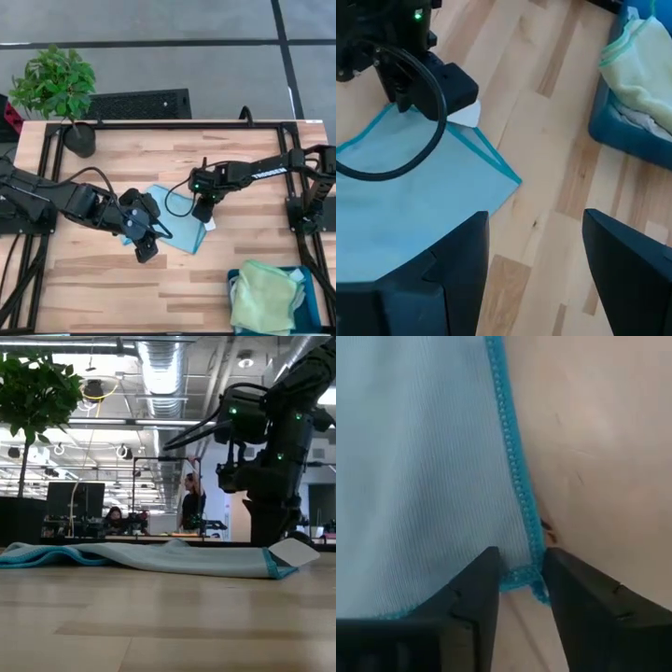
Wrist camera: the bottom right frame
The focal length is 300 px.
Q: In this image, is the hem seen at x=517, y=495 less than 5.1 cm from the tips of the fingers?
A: Yep
